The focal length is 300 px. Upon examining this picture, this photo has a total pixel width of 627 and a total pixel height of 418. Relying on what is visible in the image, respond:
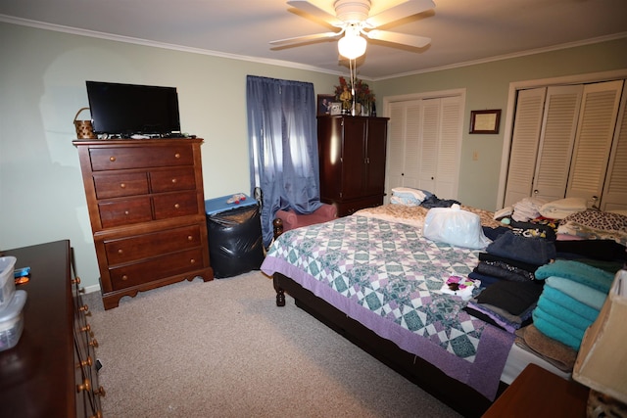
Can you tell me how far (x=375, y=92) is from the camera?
5.11 meters

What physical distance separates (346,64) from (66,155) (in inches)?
135

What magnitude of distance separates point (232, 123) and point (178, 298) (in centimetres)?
214

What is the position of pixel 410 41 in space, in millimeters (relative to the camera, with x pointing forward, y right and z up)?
(2162, 705, 1211)

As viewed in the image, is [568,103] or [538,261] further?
[568,103]

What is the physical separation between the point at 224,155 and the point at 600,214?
148 inches

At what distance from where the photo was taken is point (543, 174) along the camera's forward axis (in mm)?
3564

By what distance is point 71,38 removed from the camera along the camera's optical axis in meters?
2.68

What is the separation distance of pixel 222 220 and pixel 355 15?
2.33 metres

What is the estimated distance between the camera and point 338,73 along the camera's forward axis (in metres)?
4.58

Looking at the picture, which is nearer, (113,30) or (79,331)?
(79,331)

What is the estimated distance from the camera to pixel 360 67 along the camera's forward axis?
166 inches

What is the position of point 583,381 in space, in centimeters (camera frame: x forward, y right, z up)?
(68, 61, -39)

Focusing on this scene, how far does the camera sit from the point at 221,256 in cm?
337

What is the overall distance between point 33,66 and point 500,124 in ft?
16.2

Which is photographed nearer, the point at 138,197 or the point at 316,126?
the point at 138,197

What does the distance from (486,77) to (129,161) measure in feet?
13.9

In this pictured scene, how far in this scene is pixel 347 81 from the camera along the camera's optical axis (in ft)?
15.4

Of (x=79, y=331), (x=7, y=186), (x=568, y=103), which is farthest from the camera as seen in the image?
(x=568, y=103)

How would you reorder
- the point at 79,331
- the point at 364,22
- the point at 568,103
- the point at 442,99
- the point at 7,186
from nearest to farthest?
the point at 79,331 < the point at 364,22 < the point at 7,186 < the point at 568,103 < the point at 442,99

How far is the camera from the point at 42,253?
1872mm

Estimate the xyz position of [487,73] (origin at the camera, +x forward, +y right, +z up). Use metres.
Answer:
(3.83, 2.23, 1.73)

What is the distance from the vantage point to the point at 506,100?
12.2 ft
